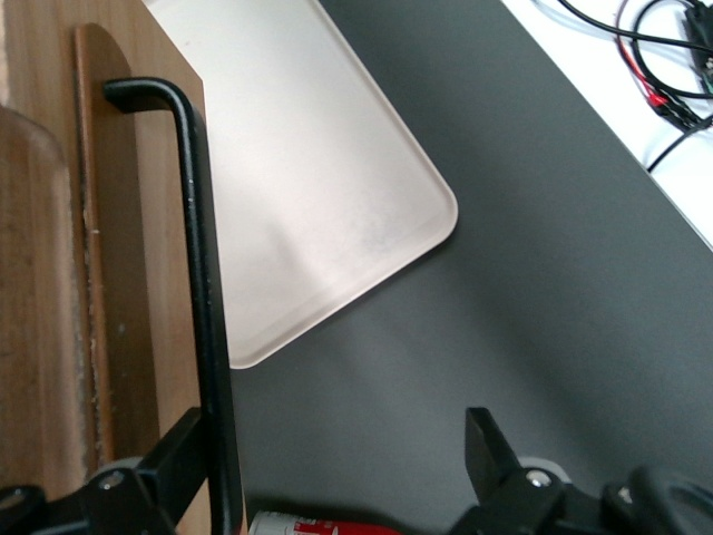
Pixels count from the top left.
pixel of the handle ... x=202, y=280
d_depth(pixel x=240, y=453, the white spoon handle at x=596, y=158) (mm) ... Not in frame
